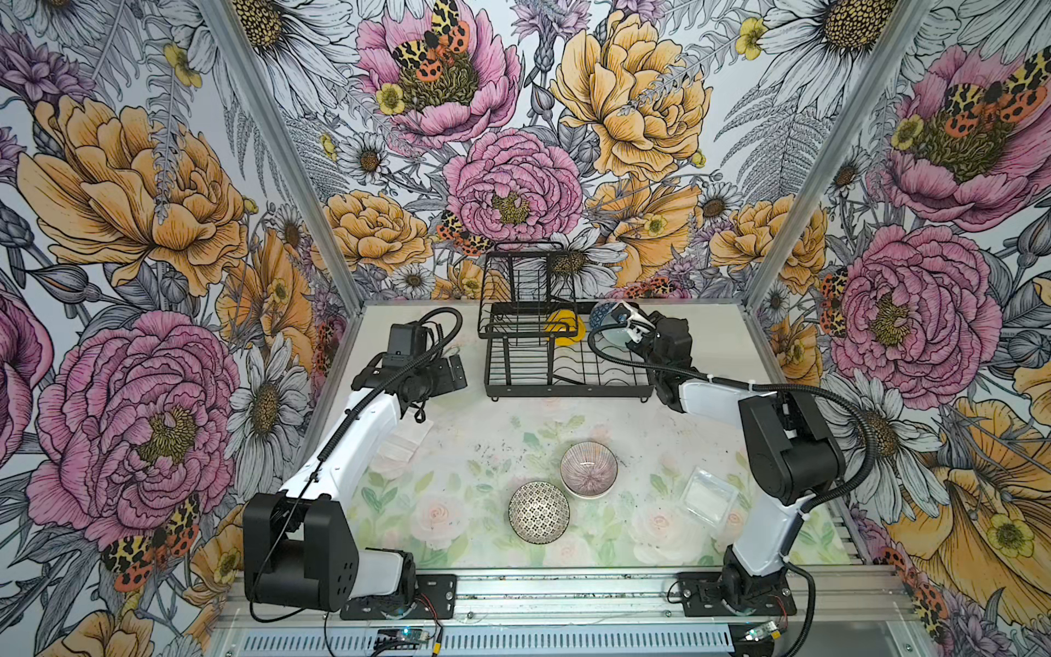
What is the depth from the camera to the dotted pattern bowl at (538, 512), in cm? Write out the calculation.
Physical size ≈ 11.7 cm
Edge pixels: (516, 534), (560, 490)
Size in pixels = √((560 - 516)² + (534 - 490)²) = 62 px
Focal length ≈ 420 px
Depth = focal length · physical size / size in pixels = 420 · 11.7 / 62 = 79.3 cm
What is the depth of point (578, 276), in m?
1.216
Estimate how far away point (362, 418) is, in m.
0.530
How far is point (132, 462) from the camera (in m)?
0.583
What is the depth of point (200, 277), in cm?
69.6
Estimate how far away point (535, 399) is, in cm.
102.9
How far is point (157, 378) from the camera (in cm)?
62.0
